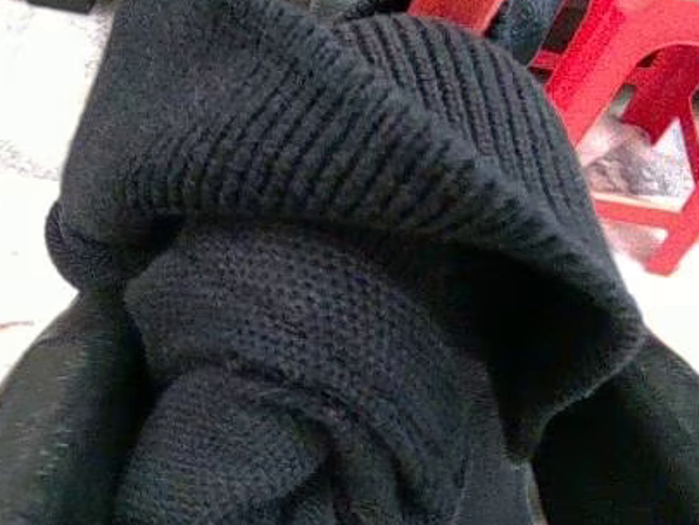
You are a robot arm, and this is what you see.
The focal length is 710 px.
Q: So which is further, the black ribbed-knit garment at pixel x=313, y=313 or the spot at pixel x=73, y=223? Return JSON.
A: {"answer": "spot at pixel x=73, y=223"}
Q: Give me the depth of the spot at pixel x=423, y=82. In inches, please. Return JSON.
A: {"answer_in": 2.4}
Q: how far between the black ribbed-knit garment at pixel x=313, y=313 and the spot at pixel x=73, y=223
In inches, please. Return JSON.
A: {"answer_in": 1.5}
Q: what depth is the spot at pixel x=604, y=455 at
In inches, please. Return JSON.
A: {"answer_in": 2.8}
Q: Does the spot at pixel x=152, y=140 fall at a range of less than 1 inch from the camera? Return JSON.
A: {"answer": false}
Q: How far away from the viewer does the spot at pixel x=617, y=508 sit? In inches, please. Return JSON.
A: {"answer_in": 2.7}
